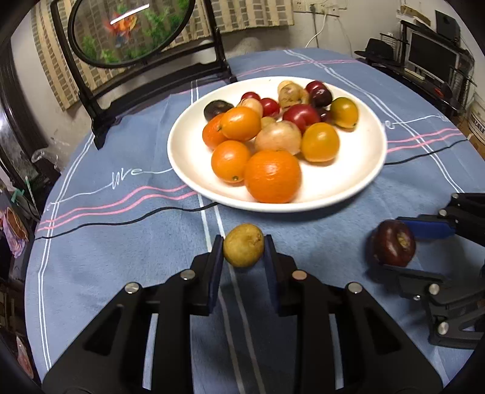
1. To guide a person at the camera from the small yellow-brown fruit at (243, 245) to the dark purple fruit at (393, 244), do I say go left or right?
Right.
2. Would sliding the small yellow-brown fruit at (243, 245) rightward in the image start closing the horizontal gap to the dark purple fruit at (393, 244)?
Yes.
